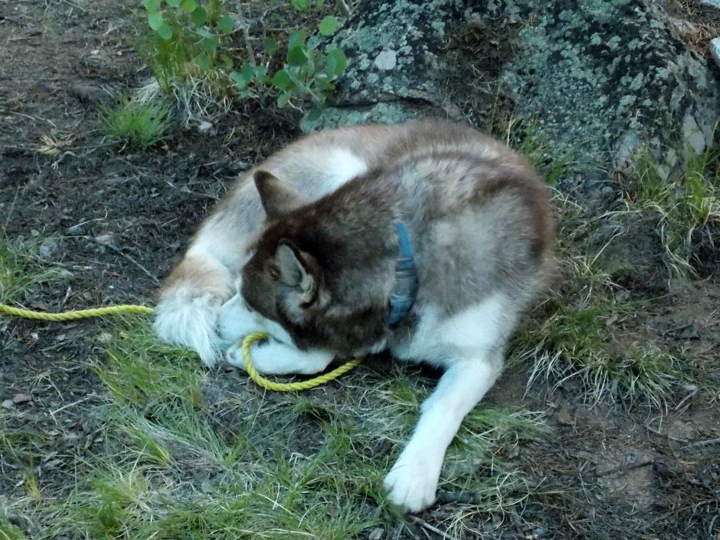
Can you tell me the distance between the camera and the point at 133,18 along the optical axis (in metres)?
5.58

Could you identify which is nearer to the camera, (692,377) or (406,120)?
(692,377)

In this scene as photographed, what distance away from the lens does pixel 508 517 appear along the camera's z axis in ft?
8.61

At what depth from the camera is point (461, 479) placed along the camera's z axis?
9.00 ft

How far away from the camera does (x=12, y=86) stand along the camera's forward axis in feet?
16.1

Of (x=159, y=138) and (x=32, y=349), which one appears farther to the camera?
(x=159, y=138)

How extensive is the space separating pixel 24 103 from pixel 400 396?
11.0 ft

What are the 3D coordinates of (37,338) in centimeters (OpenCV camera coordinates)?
(-145, 31, 330)

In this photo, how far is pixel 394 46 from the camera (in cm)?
457

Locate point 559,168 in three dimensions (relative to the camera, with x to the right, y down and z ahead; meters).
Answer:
(1.13, -0.58, 4.14)

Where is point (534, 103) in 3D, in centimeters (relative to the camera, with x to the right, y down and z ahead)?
(107, -102, 447)

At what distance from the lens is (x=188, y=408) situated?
2.97 metres

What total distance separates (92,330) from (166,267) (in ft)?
1.99

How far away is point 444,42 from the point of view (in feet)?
14.9

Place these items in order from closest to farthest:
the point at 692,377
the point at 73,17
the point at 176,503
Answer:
the point at 176,503, the point at 692,377, the point at 73,17

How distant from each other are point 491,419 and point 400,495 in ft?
1.90

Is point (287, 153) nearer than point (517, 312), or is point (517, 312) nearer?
point (517, 312)

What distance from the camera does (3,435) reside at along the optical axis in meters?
2.76

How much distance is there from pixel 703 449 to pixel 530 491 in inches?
28.9

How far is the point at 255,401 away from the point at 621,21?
3077 millimetres

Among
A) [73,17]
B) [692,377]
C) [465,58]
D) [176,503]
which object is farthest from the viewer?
[73,17]

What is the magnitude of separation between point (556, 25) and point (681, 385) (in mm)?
2405

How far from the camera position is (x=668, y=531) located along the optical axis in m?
2.56
